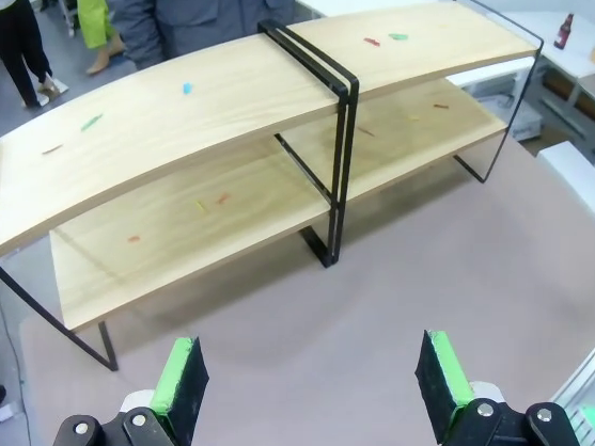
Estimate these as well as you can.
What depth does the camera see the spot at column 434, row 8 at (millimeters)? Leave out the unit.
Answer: 578
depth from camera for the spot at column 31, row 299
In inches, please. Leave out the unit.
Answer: 14.5
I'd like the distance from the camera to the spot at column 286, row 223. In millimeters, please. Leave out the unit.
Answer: 528
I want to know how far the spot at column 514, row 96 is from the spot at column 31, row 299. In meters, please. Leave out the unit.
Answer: 2.135
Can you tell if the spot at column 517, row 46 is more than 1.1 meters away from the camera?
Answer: No
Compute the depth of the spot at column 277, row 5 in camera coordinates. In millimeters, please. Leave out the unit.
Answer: 827
